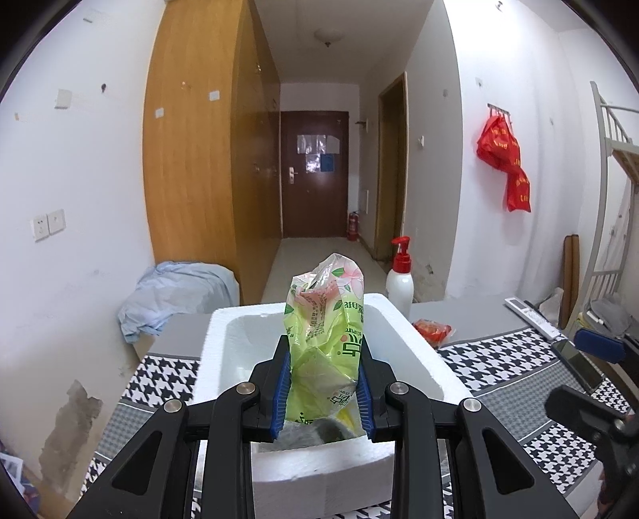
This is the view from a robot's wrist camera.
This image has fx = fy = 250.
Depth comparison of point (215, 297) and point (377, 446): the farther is point (215, 297).
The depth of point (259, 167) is 1.94 m.
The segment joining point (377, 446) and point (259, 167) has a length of 2.19 m.
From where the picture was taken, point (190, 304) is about 1.00 m away.
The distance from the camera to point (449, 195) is 1.29 m.
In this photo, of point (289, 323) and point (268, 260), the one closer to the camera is point (289, 323).
